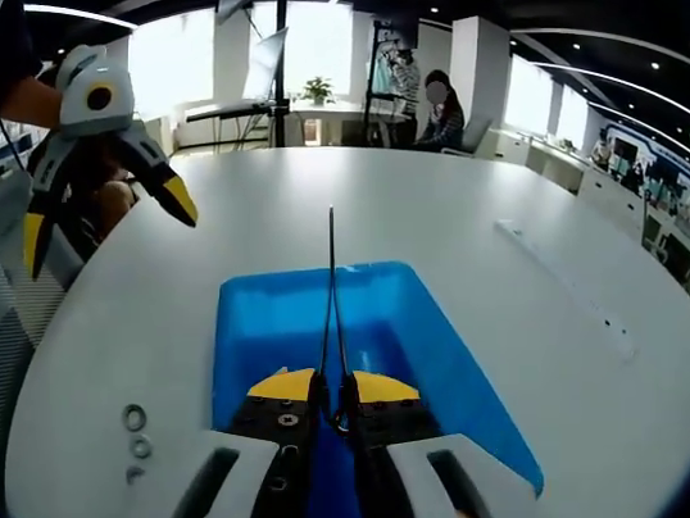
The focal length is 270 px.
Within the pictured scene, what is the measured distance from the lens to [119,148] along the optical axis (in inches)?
6.58

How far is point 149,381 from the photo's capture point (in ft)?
0.438

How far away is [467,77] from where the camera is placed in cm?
304.6

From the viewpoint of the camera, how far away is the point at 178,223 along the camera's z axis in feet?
0.999

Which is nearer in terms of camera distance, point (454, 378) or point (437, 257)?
point (454, 378)

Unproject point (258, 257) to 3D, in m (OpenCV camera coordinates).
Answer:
(-0.086, -0.002, 0.261)

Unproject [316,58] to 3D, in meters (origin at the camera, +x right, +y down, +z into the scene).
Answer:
(-0.390, -2.890, 3.113)

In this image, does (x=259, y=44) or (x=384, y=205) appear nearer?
(x=384, y=205)

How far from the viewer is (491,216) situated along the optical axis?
396mm

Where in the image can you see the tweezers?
[331, 296]

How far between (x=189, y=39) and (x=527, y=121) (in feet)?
19.042

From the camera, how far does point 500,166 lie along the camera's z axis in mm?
770

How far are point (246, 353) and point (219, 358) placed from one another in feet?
0.193

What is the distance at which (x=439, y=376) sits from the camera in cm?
13.7

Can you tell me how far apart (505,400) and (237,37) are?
460.7 centimetres

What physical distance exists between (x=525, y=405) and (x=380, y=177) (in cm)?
44.8

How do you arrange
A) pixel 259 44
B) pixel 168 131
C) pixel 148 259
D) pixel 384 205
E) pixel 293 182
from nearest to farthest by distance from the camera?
pixel 148 259
pixel 384 205
pixel 293 182
pixel 259 44
pixel 168 131

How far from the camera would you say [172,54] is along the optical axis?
2.566 meters
